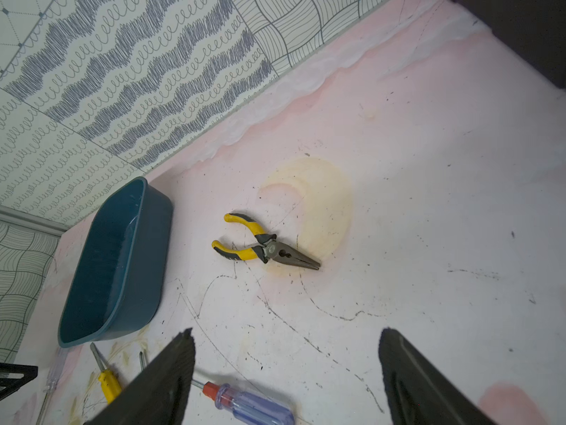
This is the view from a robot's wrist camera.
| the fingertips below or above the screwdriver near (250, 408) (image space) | above |
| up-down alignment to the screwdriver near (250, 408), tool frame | 0.16 meters down |
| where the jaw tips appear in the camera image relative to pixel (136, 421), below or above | above |
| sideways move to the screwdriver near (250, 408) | 0.03 meters left |
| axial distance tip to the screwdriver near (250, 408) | 0.05 meters |
